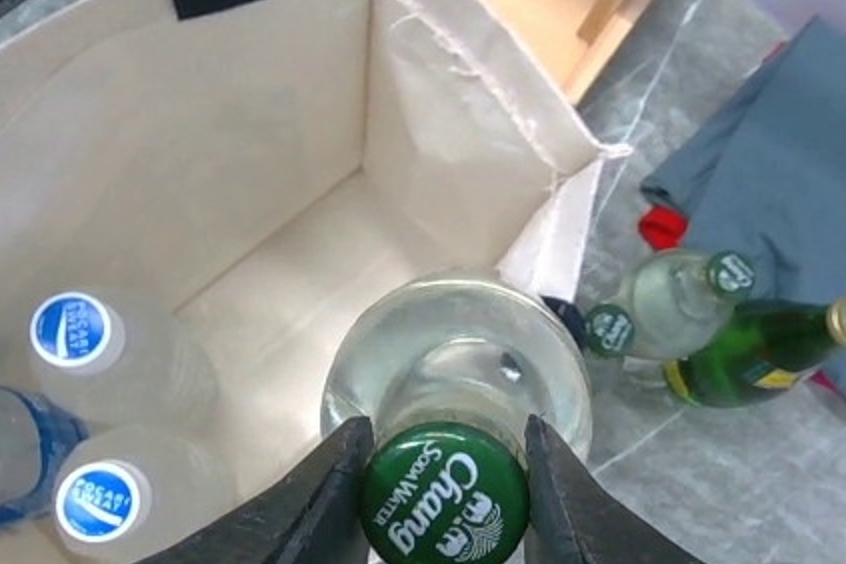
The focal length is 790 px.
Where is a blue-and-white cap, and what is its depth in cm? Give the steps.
Pixel: (103, 505)
Opposite edges: (57, 502), (145, 502)
Span in the image = 145 - 57 = 88 px
Actual span ~ 3.1 cm
Distance = focal length * actual span / span in the image = 790 * 3.1 / 88 = 27.8 cm
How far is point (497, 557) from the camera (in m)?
0.083
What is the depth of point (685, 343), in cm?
45.6
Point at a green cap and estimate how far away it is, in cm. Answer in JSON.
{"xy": [457, 515], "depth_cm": 9.6}
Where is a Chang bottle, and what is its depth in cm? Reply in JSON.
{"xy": [773, 343], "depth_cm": 45.1}
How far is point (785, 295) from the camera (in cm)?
54.5
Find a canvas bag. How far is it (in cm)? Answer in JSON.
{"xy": [267, 163], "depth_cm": 45.9}
